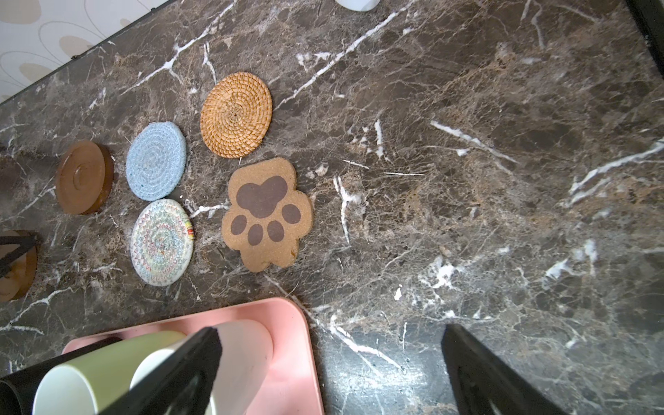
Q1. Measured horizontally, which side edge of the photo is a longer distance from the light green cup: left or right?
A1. Right

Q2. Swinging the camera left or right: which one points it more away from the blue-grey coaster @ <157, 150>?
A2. Right

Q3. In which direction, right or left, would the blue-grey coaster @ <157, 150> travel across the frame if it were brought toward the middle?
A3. Right

